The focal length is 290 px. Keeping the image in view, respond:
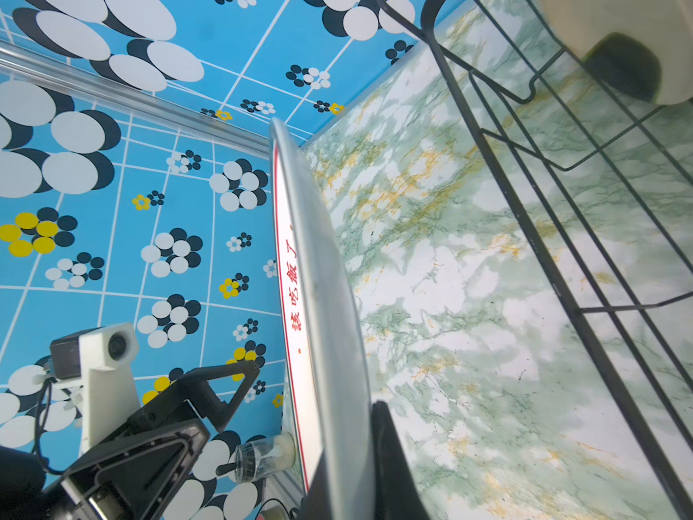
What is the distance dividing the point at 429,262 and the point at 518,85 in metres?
0.207

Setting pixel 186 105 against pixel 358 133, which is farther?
pixel 186 105

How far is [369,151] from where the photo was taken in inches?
19.71

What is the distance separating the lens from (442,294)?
35.5 cm

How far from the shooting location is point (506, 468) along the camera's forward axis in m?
0.280

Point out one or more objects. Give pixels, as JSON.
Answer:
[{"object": "sunburst plate", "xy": [322, 292]}]

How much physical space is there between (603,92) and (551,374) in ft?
0.781

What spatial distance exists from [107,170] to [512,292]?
73.5cm

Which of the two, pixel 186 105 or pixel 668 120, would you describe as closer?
pixel 668 120

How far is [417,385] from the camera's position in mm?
368

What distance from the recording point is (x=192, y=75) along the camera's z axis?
21.82 inches

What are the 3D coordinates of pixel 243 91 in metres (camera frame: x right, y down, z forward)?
(-0.211, -0.325, 0.595)

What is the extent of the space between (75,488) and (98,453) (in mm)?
18

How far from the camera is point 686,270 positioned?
7.92 inches

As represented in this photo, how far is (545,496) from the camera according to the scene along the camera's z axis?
0.253 m

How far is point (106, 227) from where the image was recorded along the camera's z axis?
578 mm

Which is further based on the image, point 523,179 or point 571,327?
point 523,179

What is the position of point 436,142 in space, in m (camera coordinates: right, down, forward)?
(0.123, -0.149, 0.389)
